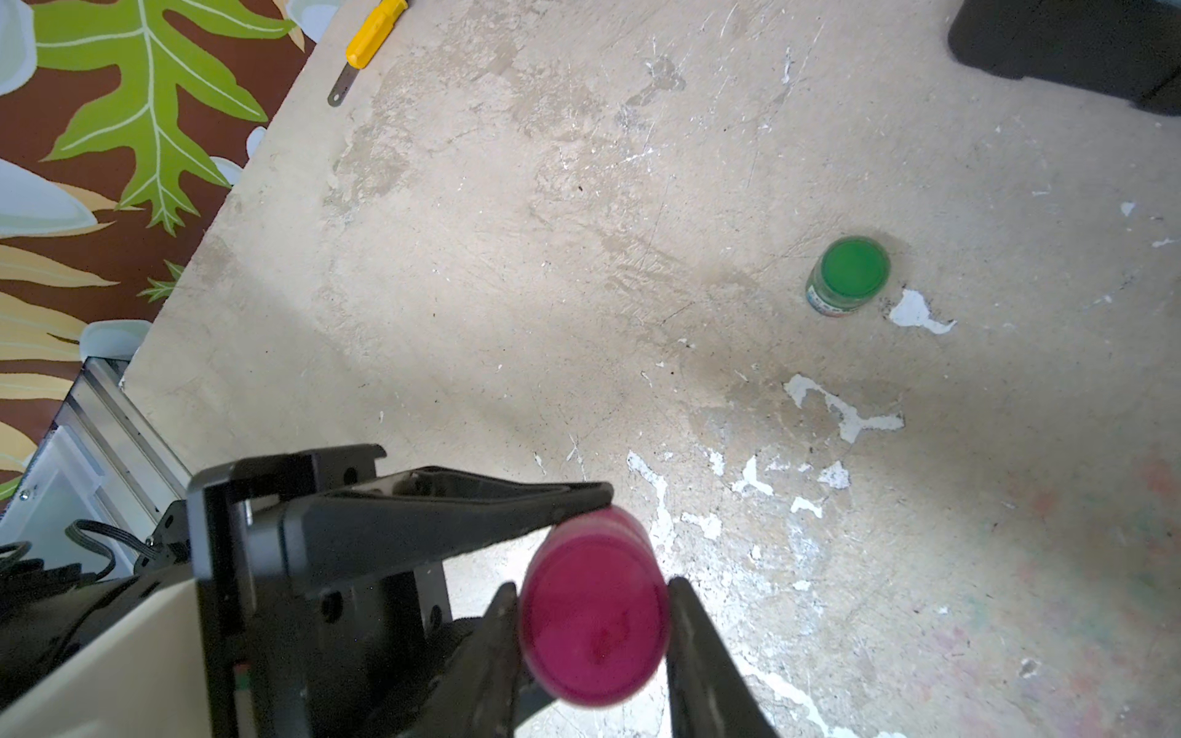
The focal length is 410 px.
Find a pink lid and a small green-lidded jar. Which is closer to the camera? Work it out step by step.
Pink lid: at (596, 590), depth ≈ 8.8 cm
Small green-lidded jar: at (850, 272), depth ≈ 21.6 cm
Compare the depths: 8.8 < 21.6
Closer: pink lid
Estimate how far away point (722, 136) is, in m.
0.285
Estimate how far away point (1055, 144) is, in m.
0.231
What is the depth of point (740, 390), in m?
0.255
